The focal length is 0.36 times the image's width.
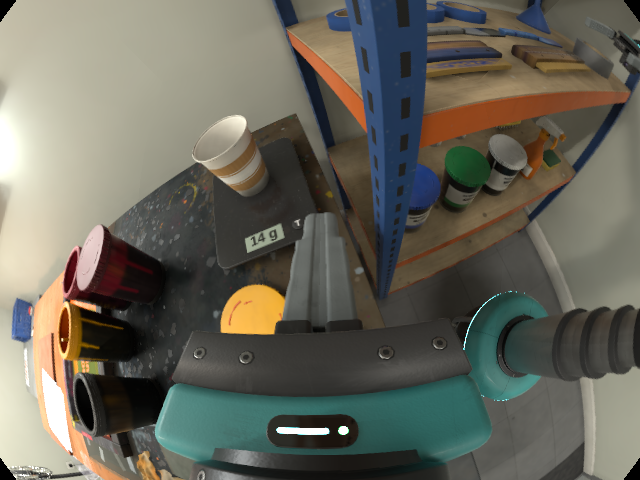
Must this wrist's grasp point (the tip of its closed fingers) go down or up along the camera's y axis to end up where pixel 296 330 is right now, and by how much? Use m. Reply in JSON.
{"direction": "down", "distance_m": 0.041}

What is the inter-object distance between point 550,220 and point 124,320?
1593 mm

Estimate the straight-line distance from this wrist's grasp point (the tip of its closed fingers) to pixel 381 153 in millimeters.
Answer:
91

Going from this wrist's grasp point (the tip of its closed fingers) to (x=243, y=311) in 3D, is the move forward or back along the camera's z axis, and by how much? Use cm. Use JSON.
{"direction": "forward", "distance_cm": 12.9}

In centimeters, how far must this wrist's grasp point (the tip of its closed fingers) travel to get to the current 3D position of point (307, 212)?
16.3

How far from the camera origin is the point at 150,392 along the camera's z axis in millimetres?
254

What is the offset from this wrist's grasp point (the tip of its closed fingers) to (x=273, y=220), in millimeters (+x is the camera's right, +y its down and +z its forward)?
(-69, -17, 168)

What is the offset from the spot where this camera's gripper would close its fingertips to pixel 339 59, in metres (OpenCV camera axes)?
(0.023, -0.211, 0.060)

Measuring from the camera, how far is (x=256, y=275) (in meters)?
0.328

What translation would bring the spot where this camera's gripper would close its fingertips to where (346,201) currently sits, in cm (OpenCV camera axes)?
(12.1, -16.5, 88.8)

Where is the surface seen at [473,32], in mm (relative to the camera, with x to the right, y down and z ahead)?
(255, -345, 215)

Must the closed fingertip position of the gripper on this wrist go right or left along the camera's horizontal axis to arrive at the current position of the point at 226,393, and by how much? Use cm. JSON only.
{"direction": "left", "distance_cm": 2.4}

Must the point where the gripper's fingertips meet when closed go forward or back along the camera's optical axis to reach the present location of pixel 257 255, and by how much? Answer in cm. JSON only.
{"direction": "forward", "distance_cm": 15.2}

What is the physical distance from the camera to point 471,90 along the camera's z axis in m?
0.163

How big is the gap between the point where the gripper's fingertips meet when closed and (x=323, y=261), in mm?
61

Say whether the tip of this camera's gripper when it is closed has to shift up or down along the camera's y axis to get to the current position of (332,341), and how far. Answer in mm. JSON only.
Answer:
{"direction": "down", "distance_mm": 39}

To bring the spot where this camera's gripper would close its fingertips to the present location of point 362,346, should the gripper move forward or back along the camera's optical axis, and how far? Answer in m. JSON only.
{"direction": "back", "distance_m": 0.112}

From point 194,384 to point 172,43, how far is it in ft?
1.967

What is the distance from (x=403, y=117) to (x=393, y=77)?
0.128 ft

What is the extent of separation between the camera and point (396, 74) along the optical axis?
4.75 inches
